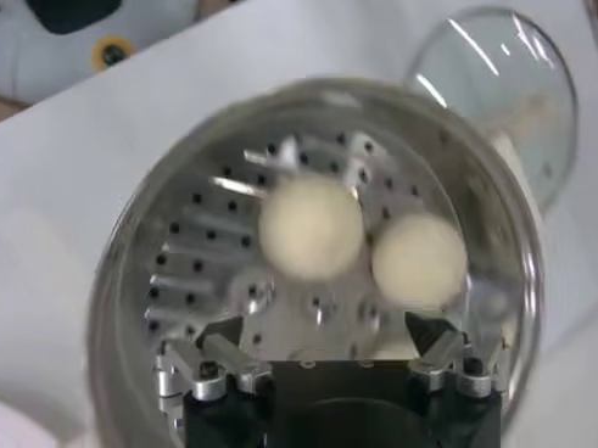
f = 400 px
### does the steamer located at (116, 304) sit further than 200 mm away from the lens
yes

### please estimate depth for point (372, 278)
Measure in millimeters. Digits only.
322

### how far away is point (424, 287) from the camera in this shot
Measure in millimeters. Digits only.
294

### In this picture, how far from the camera is point (280, 326) (millimeters)? Digits only.
304

### In terms of depth, which comes first from the camera: point (288, 99) or point (529, 295)?
point (288, 99)

### How much distance separates the camera from point (272, 230) (millimeters)? Digits only.
266

### Point (562, 273) is how far from the camera (millimeters)? Digits only.
572

